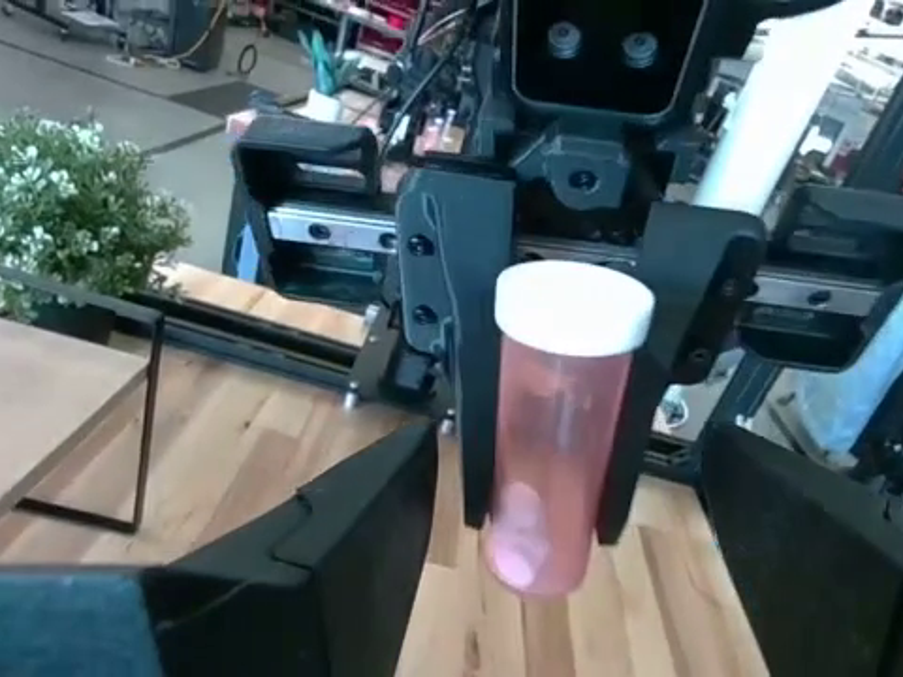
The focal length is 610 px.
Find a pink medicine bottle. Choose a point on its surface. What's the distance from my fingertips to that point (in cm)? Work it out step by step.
Where the fingertips would meet: at (583, 450), depth ≈ 11.0 cm
Pink medicine bottle: at (570, 307), depth ≈ 10.6 cm
Forward = object depth − fingertip depth = 10.6 − 11.0 = -0.4 cm
Right of the fingertips ≈ -0.3 cm
Down from the fingertips ≈ -2.5 cm
Total distance = √(forward² + right² + down²) = √((-0.4)² + (-0.3)² + (-2.5)²) = 2.5 cm
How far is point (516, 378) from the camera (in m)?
0.110
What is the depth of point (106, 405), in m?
0.331
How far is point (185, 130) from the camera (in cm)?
368.9
